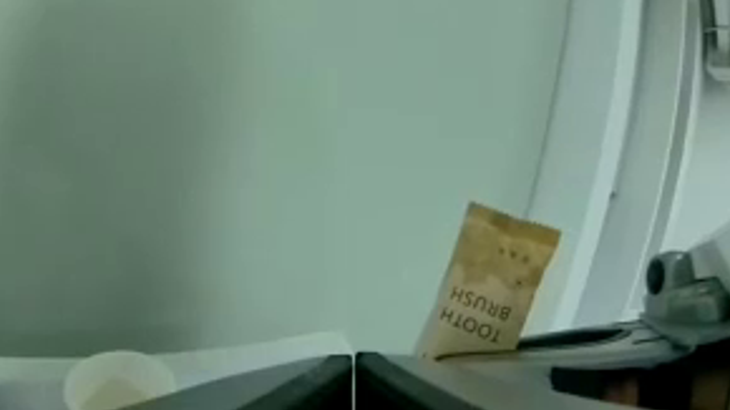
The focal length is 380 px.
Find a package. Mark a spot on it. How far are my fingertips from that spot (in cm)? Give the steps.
Where the fingertips would meet: pixel (381, 356), depth ~ 11.0 cm
Package: pixel (499, 257), depth ~ 16.4 cm
Ahead = object depth - fingertip depth = 16.4 - 11.0 = 5.4 cm
Right of the fingertips ~ 5.7 cm
Down from the fingertips ~ -1.9 cm
Total distance = sqrt(ahead**2 + right**2 + down**2) = sqrt(5.4**2 + 5.7**2 + (-1.9)**2) = 8.1 cm
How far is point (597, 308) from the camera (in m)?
1.54
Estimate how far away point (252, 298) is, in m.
0.50
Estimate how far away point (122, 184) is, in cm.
36.7
